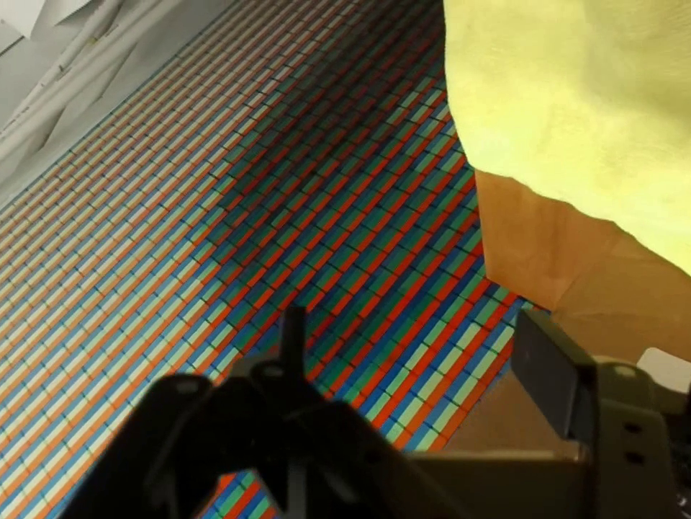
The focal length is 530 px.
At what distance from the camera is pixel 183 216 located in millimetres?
1000

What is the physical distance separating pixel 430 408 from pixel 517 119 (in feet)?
1.585

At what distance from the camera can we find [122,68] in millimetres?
1414

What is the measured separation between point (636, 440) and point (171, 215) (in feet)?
3.288

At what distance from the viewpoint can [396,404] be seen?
697 mm

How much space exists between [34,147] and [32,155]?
0.104ft

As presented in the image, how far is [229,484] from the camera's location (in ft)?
2.346

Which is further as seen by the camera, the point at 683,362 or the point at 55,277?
the point at 55,277

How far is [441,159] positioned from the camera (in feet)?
2.937

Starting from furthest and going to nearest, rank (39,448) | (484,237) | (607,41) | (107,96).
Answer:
1. (107,96)
2. (39,448)
3. (484,237)
4. (607,41)

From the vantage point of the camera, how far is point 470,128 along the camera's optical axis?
0.307 metres

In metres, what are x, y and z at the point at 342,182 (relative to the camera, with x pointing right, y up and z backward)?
(-0.007, 0.135, -0.931)

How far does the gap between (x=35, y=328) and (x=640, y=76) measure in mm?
1033

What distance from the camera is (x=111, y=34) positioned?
4.536 ft

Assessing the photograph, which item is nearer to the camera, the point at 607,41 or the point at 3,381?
the point at 607,41

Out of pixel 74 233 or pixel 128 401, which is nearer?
pixel 128 401

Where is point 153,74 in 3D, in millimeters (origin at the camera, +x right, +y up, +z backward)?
(-486, 468, -1315)

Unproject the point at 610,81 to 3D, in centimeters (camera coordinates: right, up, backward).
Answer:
(10.6, 7.2, -21.9)

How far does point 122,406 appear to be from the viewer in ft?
2.661

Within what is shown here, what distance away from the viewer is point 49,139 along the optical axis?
1.321 meters

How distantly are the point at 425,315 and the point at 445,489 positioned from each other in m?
0.674

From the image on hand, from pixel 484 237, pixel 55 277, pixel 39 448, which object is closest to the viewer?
pixel 484 237

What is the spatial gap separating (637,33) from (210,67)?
1.202m
